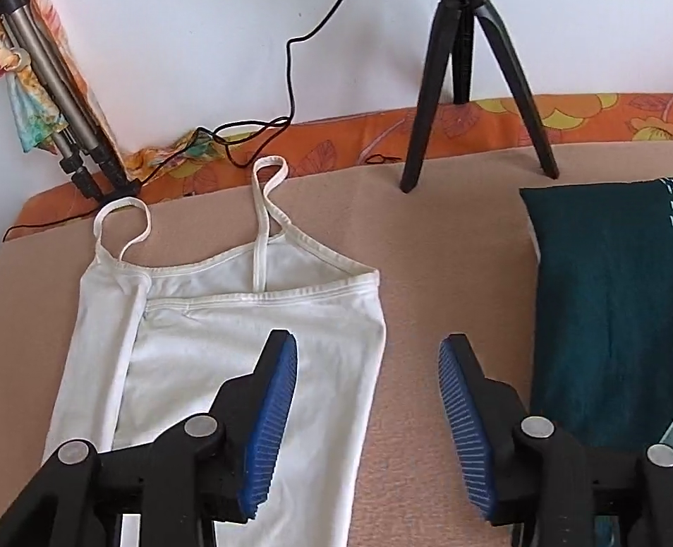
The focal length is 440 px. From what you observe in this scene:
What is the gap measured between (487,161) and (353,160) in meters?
0.126

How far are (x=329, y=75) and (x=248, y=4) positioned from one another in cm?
11.1

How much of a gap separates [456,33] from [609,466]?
288 mm

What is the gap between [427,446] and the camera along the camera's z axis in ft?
0.799

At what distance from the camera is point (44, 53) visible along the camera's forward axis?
1.117 feet

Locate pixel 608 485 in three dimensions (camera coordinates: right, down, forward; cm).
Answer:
(4.8, 4.0, 6.1)

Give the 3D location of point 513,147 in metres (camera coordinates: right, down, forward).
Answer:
(0.160, -0.113, 0.359)

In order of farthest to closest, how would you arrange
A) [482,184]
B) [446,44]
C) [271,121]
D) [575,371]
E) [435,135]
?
[271,121]
[435,135]
[482,184]
[446,44]
[575,371]

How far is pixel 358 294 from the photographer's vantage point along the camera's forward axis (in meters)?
0.312

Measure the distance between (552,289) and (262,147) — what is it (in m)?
0.317

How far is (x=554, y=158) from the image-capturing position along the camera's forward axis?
1.101 feet

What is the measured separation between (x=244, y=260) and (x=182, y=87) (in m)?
0.225

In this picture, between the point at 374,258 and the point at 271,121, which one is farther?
the point at 271,121

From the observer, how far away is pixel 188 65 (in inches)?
16.03

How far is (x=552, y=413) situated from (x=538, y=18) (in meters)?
0.339

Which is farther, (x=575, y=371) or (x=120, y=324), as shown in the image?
(x=120, y=324)

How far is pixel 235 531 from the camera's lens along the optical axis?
239 mm

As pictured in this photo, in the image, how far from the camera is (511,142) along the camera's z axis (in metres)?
0.364

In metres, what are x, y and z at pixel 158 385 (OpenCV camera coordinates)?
(-0.138, 0.088, 0.312)

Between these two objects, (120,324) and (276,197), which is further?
(276,197)

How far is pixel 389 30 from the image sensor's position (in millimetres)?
359

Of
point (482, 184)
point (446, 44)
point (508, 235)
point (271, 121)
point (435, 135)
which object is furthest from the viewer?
point (271, 121)

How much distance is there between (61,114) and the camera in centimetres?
39.1
